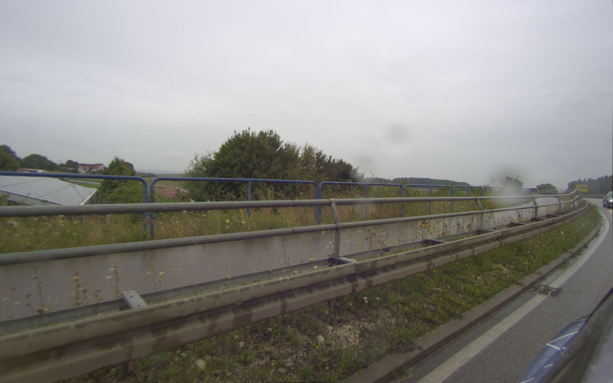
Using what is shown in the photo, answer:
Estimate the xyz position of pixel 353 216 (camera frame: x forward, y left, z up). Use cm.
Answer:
(907, -147, -79)

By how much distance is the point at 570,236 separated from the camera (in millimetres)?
8699

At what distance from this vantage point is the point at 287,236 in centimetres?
712

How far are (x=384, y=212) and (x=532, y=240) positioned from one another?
12.1 ft

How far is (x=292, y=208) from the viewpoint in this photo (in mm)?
7802

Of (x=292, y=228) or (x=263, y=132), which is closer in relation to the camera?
(x=292, y=228)

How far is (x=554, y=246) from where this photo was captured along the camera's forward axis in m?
7.44

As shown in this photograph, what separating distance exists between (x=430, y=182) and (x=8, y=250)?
37.4ft

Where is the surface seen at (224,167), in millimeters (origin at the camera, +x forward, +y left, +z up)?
(29690, 7274, 1860)

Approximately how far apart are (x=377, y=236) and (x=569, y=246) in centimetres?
463

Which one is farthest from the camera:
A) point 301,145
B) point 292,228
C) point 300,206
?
point 301,145

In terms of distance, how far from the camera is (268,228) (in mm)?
7177

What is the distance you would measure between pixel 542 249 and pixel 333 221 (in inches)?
181

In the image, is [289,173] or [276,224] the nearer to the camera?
[276,224]

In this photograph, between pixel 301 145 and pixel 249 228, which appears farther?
pixel 301 145

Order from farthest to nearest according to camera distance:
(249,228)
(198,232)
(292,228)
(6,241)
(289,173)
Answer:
(289,173), (292,228), (249,228), (198,232), (6,241)

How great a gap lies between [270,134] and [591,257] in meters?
30.6

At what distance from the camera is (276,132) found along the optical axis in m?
35.7

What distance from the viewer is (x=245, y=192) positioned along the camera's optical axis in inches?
1128

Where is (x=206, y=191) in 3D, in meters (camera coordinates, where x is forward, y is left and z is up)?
(27.83, 8.42, -0.31)

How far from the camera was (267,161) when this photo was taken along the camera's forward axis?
32.8m

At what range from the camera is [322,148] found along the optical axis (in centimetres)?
3719

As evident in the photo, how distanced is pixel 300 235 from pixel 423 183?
658 centimetres
